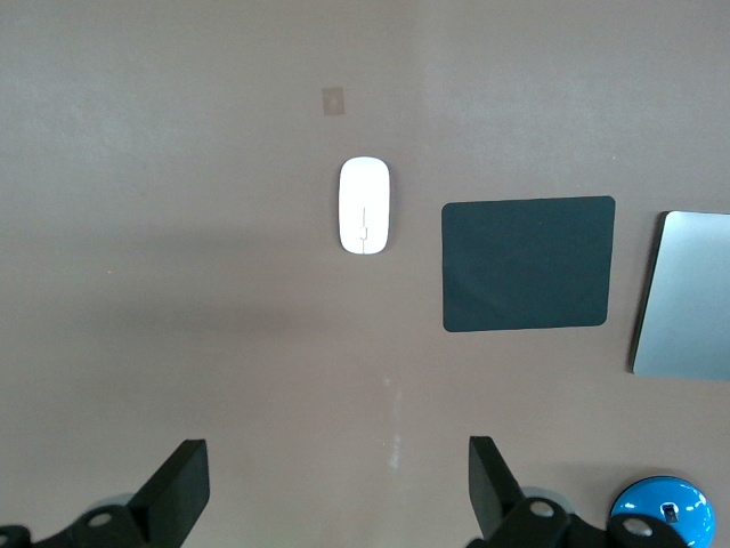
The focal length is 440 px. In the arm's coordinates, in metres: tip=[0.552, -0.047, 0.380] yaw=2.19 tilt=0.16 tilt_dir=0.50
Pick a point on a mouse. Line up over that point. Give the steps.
Mouse: pixel (365, 206)
Going straight down, the gripper lands at: (366, 253)
Error right in the picture ~ 0.000 m
Error up in the picture ~ 0.057 m
Picture right, in the arm's axes = (cos(yaw), sin(yaw)) = (cos(2.19), sin(2.19)) = (-0.580, 0.814)
Picture up, in the arm's axes = (-sin(yaw), cos(yaw)) = (-0.814, -0.580)
Move = error right * picture right + error up * picture up = 0.000 * (-0.580, 0.814) + 0.057 * (-0.814, -0.580) = (-0.046, -0.033) m
Target = tip + move = (0.552, -0.047) + (-0.046, -0.033) = (0.506, -0.080) m
Length of the move = sqrt((-0.046)**2 + (-0.033)**2) = 0.057 m
Already lined up (within 0.02 m)? 0.057 >= 0.02, so no
